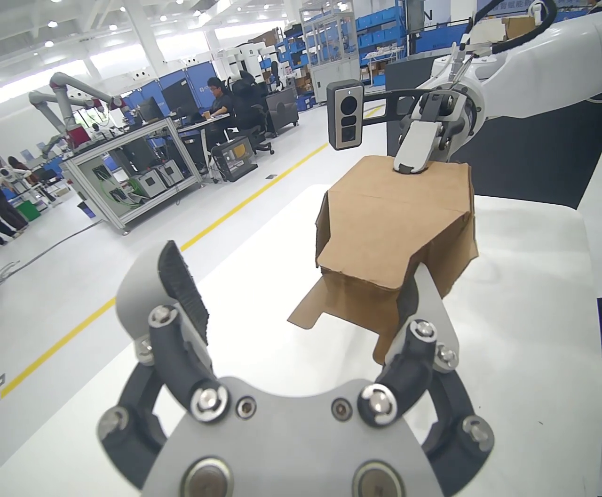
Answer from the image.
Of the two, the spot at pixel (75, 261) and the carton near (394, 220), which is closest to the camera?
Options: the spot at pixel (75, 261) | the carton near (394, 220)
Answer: the carton near (394, 220)
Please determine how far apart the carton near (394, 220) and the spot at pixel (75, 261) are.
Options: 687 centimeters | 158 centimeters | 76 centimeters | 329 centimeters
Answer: 329 centimeters
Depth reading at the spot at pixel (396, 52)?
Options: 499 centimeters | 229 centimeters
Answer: 499 centimeters
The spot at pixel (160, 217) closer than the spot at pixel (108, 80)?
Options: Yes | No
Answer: Yes
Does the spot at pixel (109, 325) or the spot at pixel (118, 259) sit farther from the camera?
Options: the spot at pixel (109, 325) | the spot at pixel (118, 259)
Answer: the spot at pixel (118, 259)
